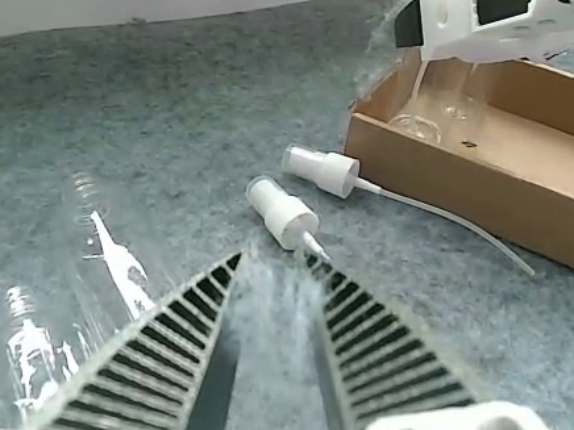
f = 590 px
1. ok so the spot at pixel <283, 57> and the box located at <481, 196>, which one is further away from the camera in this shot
the spot at pixel <283, 57>
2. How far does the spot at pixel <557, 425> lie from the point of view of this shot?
9.8 in
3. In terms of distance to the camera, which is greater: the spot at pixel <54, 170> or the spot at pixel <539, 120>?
the spot at pixel <539, 120>
